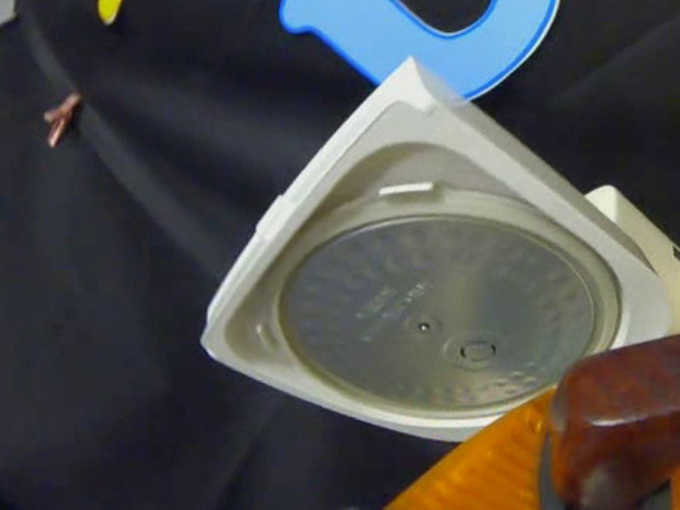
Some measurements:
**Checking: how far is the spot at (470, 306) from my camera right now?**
261 mm

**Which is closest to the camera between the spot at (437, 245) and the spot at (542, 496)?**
The spot at (542, 496)

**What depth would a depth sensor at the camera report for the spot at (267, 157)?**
746 mm

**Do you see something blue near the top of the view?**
Yes, there is a curved light blue object at the top.

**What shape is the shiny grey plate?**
It is round, looking like an oval from this angle.

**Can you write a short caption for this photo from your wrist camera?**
An off-white appliance lid with a shiny grey inner plate is seen against black fabric, with part of an orange gripper at the edge.

